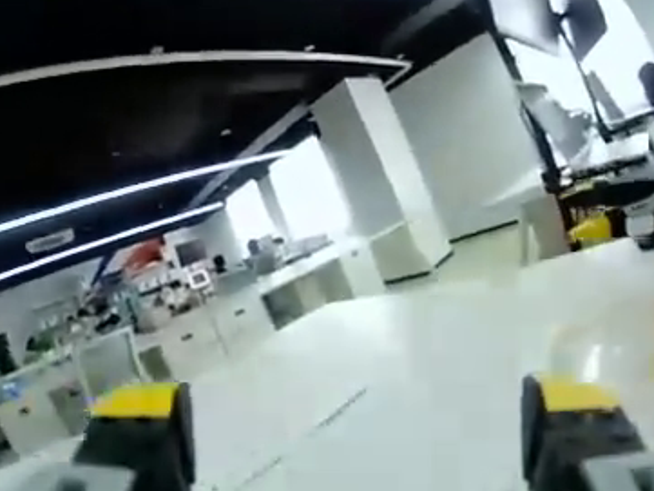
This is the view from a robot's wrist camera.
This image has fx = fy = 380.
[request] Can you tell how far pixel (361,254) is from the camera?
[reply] 353.5 centimeters
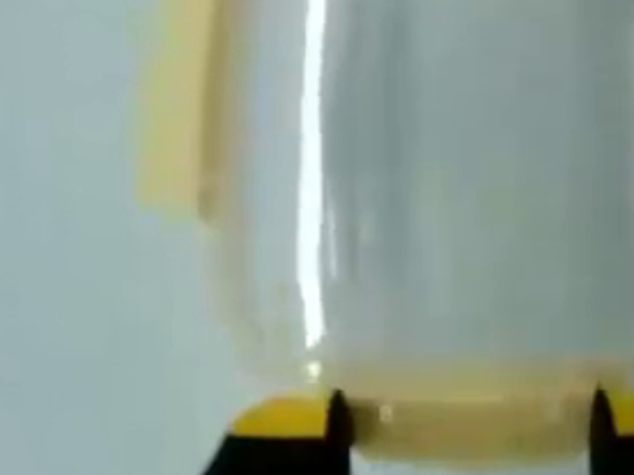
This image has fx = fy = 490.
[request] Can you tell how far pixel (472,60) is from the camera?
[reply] 18.2 centimeters
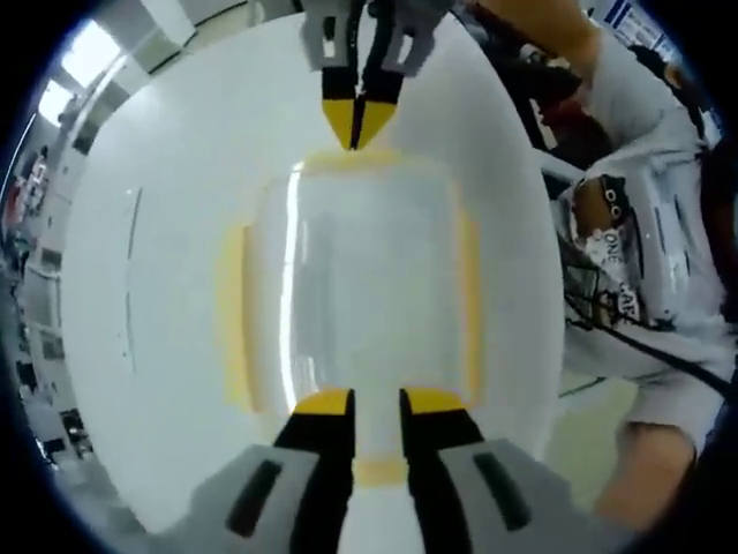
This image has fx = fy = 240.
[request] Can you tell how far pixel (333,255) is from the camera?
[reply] 20.9 centimeters
